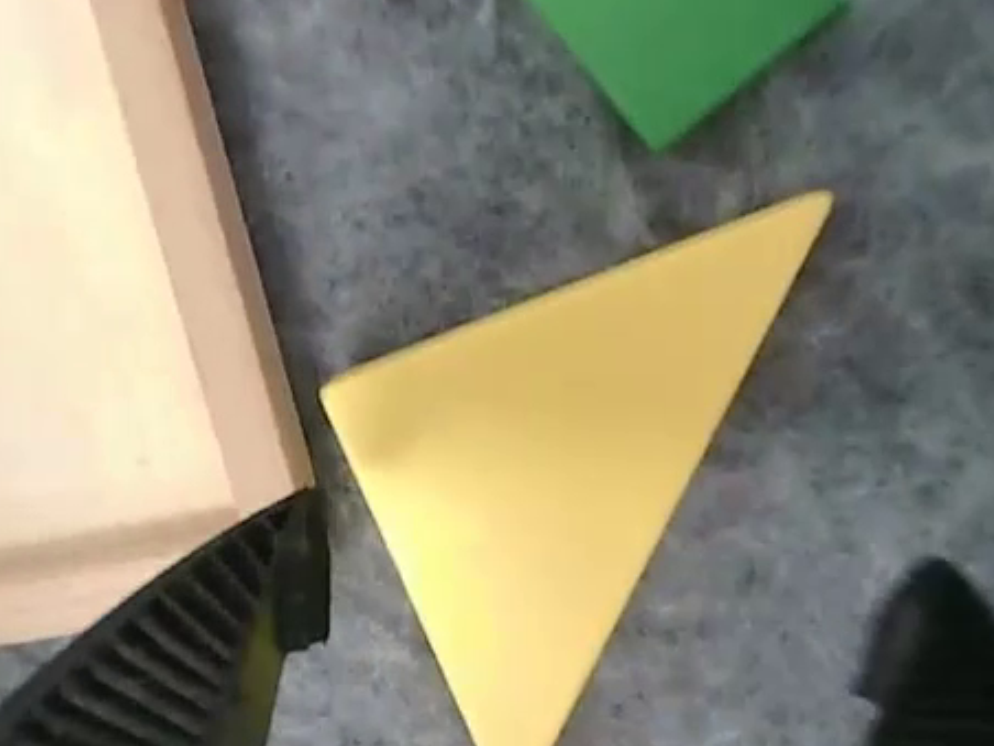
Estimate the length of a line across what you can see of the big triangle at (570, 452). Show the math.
Physical span ≈ 4.3 cm
Edges: (387, 357), (676, 507)
Span in pixels = √((676 − 387)² + (507 − 357)²) = 326 px
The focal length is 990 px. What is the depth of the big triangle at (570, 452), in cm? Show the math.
Distance from the camera = focal length × physical span / span in pixels = 990 × 4.3 / 326 = 13.1 cm
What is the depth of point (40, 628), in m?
0.155
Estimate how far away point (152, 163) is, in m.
0.138
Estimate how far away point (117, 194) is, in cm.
14.5
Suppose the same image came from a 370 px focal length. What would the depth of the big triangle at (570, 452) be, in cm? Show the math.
Distance from the camera = focal length × physical span / span in pixels = 370 × 4.3 / 326 = 4.9 cm
